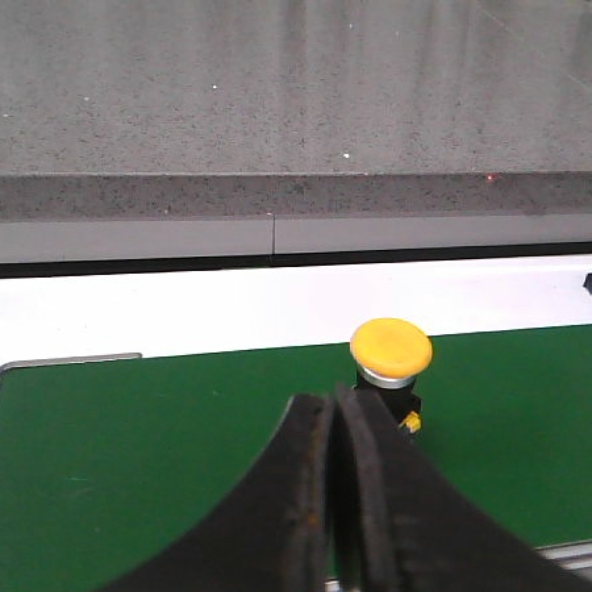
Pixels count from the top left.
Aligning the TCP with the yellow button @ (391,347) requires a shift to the right.
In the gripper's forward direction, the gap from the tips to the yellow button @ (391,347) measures 18.6 centimeters.
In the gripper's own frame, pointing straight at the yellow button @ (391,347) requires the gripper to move down.
